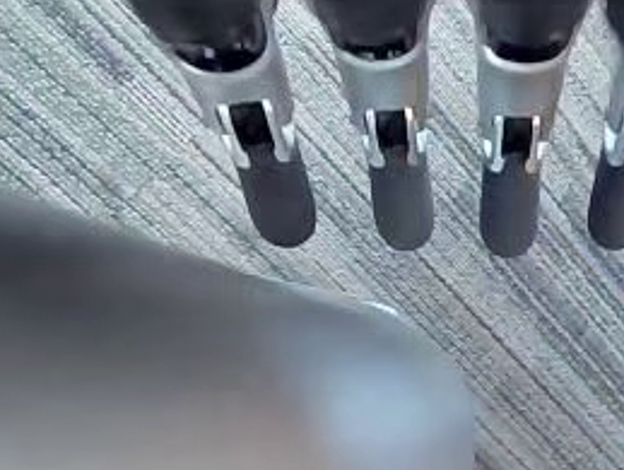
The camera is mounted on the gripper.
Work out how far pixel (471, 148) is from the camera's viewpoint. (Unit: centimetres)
That's 60.6 centimetres.
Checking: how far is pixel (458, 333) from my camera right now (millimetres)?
Looks like 572 millimetres.
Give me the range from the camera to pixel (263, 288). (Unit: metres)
Pixel (263, 288) sits about 0.121 metres away.
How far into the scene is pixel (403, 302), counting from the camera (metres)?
I'd estimate 0.562 metres.
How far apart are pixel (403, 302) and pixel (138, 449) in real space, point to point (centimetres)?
They're about 47.8 centimetres apart.
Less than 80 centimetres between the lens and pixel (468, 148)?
Yes.
